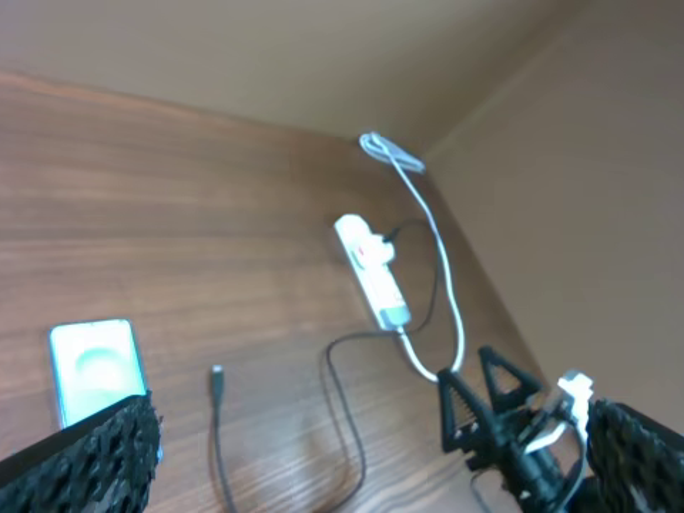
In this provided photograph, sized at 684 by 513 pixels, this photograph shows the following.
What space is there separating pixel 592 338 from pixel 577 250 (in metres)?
0.179

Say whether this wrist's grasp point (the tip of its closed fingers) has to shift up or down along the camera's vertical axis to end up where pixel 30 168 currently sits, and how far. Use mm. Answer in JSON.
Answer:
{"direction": "up", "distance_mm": 127}

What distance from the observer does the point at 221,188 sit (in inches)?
26.52

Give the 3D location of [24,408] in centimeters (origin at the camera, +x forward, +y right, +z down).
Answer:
(40.2, -26.1, 12.6)

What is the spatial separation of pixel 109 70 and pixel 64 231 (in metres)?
0.244

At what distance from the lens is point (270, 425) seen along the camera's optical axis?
52.3 centimetres

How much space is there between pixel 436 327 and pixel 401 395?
18.3 cm

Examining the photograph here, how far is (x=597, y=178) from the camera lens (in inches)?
34.04

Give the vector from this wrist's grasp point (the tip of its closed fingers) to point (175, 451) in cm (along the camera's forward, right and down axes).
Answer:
(35.6, -16.4, 15.1)

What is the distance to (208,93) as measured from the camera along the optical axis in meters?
0.718

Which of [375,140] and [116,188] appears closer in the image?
[116,188]

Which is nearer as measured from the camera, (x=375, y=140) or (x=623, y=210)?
(x=623, y=210)

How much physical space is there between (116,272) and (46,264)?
0.204 ft

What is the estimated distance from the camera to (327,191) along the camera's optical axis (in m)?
0.829

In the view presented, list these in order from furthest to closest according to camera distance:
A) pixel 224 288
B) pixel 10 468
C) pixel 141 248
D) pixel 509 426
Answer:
1. pixel 224 288
2. pixel 141 248
3. pixel 509 426
4. pixel 10 468

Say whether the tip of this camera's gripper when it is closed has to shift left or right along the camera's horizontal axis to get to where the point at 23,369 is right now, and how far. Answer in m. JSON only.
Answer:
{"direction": "left", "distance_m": 0.279}

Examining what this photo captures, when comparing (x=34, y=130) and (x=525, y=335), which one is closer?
(x=34, y=130)

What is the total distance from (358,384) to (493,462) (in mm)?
237

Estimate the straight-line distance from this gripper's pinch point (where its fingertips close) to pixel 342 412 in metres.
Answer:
0.523

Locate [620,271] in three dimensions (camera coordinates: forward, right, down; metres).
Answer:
(0.841, 0.535, 0.029)

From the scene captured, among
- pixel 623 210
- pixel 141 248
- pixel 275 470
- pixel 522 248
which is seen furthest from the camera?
pixel 522 248

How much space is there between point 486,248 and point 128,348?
0.792 m

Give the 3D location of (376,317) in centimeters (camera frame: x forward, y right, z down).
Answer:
(72.8, 5.6, 9.6)

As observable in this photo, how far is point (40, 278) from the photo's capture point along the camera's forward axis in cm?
46.5

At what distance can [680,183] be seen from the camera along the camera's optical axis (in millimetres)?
771

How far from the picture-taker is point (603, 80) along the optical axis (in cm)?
85.1

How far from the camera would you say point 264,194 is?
72.1 centimetres
